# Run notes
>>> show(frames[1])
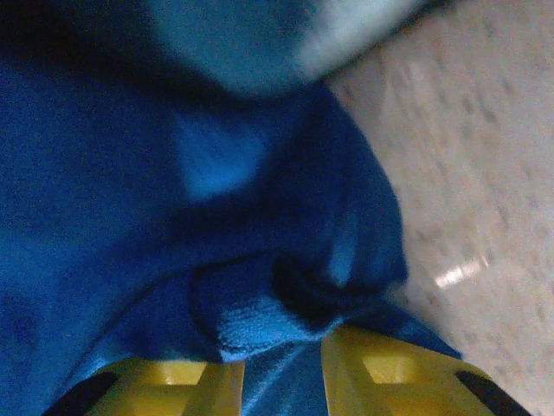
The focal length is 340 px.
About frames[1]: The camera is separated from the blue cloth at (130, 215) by 3.2 in.
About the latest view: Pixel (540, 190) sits 2.9 in from the camera.
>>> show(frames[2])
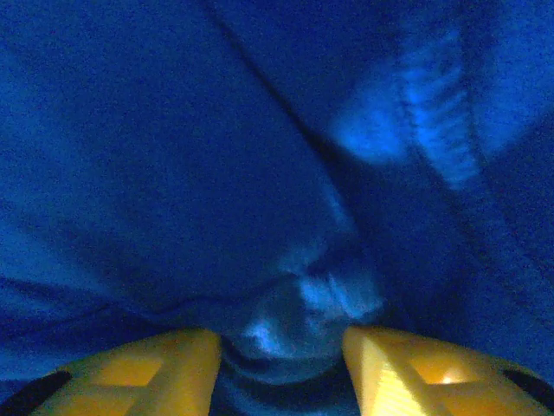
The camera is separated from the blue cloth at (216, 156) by 2.6 in.
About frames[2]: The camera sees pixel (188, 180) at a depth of 2.7 in.
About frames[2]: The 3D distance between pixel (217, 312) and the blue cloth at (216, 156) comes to 1.5 in.
